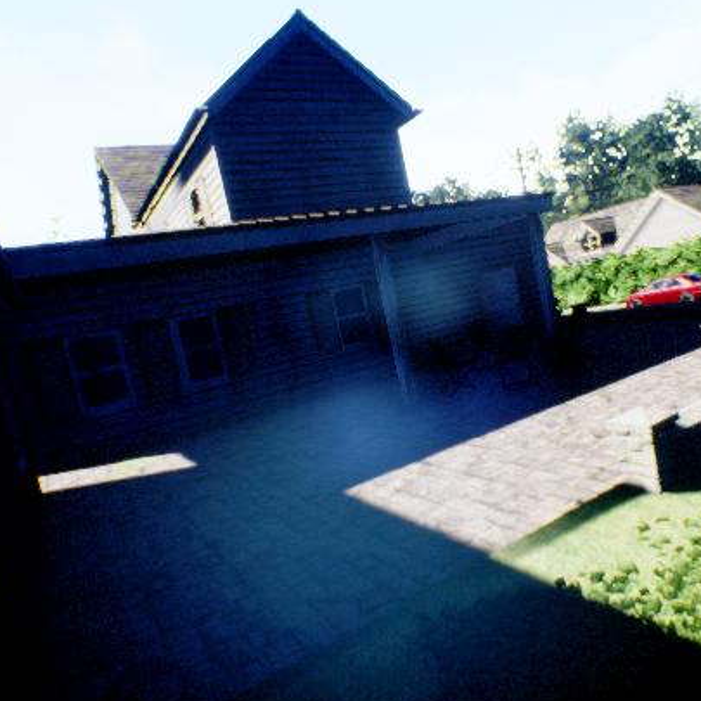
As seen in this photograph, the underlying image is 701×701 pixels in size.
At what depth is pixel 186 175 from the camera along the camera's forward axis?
15835 mm

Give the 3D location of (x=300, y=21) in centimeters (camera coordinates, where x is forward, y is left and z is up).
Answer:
(1370, 118, 803)

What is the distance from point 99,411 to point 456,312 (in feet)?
31.6

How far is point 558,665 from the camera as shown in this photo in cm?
272

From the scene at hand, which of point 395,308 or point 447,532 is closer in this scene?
point 447,532

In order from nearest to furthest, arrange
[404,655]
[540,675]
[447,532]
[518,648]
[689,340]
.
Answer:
[540,675] < [518,648] < [404,655] < [447,532] < [689,340]

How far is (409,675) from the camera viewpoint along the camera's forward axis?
3008 millimetres

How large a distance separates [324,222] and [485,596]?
6599 mm

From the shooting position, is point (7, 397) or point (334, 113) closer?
point (7, 397)

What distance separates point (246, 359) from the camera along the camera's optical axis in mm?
13349

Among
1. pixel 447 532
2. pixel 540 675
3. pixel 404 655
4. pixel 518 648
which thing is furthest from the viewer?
pixel 447 532

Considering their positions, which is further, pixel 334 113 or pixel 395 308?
pixel 334 113

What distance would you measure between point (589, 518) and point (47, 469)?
10.7 metres

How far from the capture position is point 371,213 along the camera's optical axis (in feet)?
30.0

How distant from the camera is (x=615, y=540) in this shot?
156 inches

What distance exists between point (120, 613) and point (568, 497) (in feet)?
12.3

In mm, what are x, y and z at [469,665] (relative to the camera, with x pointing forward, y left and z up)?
(2900, -641, -1675)

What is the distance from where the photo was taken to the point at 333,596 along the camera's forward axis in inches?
156

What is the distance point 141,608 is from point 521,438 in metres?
4.36

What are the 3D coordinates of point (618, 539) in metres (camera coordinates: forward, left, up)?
(3.97, -2.01, -1.41)

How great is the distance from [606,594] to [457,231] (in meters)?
11.5

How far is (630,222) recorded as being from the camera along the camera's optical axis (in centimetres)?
4409

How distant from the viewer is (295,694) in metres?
3.11
